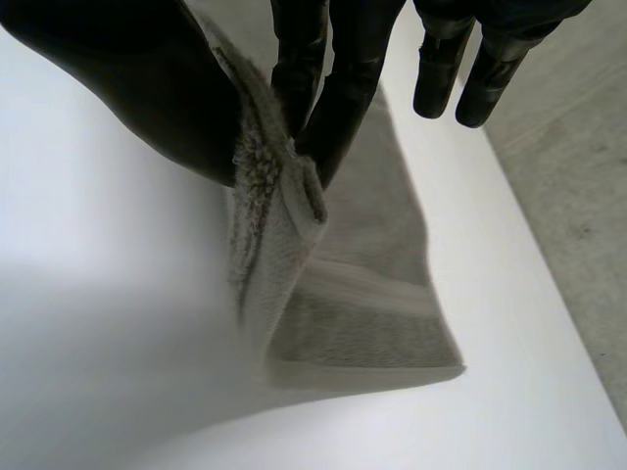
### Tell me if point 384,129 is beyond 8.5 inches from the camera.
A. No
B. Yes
B

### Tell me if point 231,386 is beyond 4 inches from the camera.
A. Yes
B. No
A

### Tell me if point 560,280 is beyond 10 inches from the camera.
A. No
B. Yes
B

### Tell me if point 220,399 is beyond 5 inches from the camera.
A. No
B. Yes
B

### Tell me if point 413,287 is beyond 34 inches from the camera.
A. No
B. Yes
A

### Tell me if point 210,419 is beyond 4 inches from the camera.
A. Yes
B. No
A

